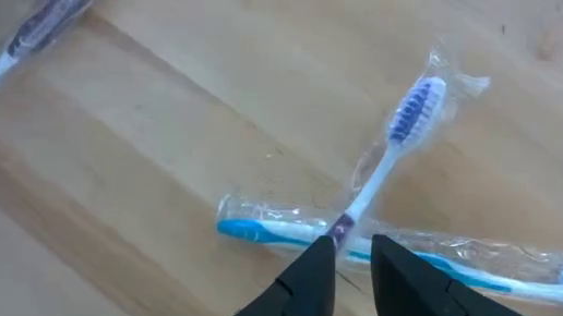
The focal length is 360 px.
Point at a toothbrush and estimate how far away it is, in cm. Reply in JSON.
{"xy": [42, 27], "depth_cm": 19.4}
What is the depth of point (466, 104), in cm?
15.6
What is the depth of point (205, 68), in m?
0.178
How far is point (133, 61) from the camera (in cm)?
18.5
